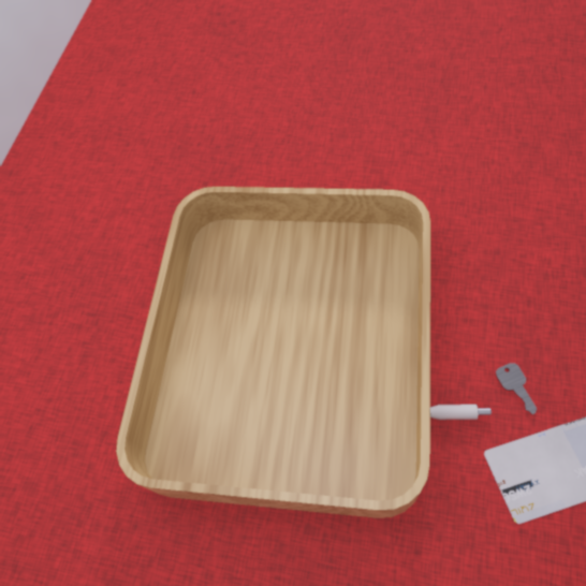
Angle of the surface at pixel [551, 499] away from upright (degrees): 90 degrees
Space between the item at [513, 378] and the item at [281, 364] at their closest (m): 0.056 m
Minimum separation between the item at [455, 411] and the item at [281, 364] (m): 0.004 m
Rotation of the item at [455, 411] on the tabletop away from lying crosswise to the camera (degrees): 1 degree
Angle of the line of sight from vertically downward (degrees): 29 degrees
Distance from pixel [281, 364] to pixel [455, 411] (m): 0.144 m
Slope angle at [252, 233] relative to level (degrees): 0 degrees
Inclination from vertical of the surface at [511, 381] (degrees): 90 degrees
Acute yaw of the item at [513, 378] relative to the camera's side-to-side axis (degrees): 69 degrees
